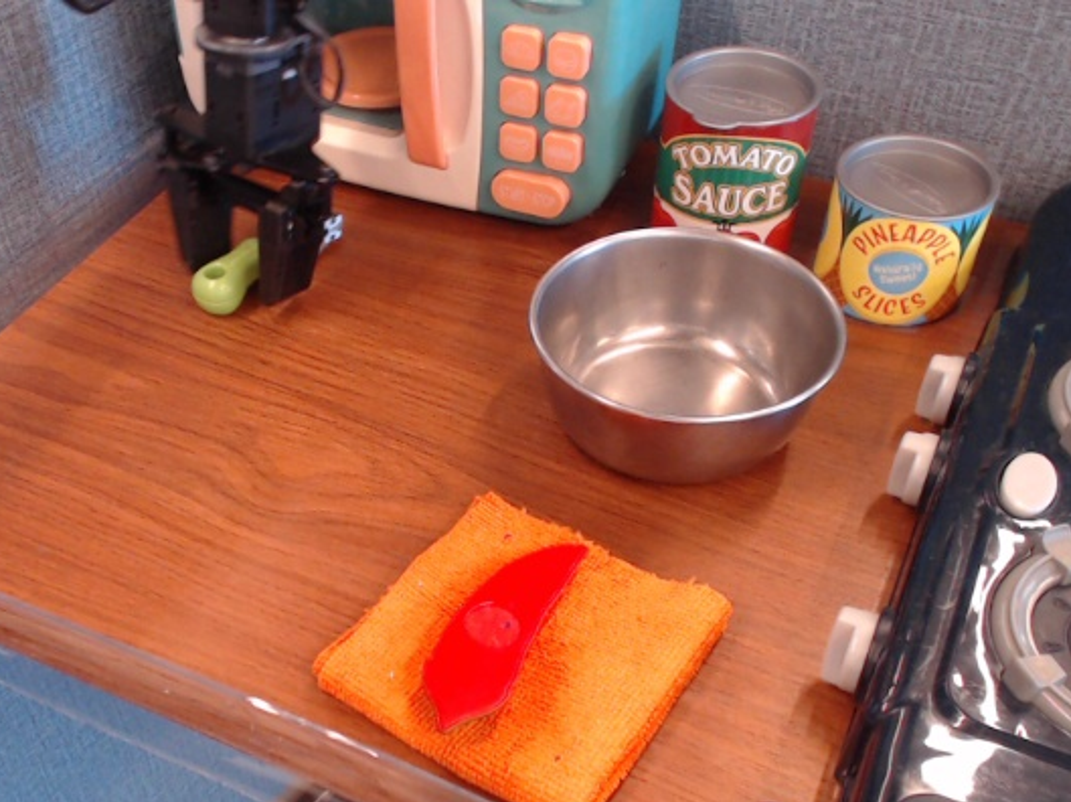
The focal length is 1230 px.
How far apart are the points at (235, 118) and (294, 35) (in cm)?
4.3
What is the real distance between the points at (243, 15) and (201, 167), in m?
0.079
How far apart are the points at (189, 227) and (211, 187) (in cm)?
2.2
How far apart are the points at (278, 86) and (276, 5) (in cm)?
3.3
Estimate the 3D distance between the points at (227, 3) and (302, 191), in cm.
7.8
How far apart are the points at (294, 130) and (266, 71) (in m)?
0.033
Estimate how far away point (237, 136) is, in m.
0.516
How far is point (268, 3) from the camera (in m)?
0.486
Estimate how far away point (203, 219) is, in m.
0.563
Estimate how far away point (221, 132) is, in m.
0.521
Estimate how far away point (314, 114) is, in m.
0.538
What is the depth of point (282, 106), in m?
0.520
